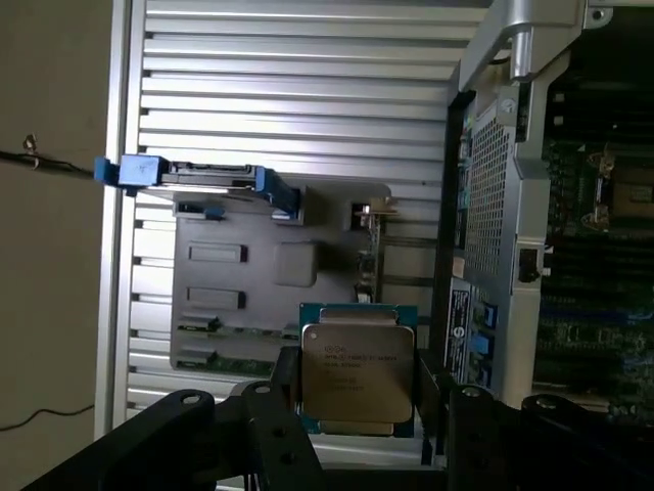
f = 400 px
(1) How wide do my fingers need to spread to hold the small square silver-topped cpu @ 358,365?
Solution: 37 mm
(2) So how far away from us is the small square silver-topped cpu @ 358,365 in this picture?
Solution: 136 mm
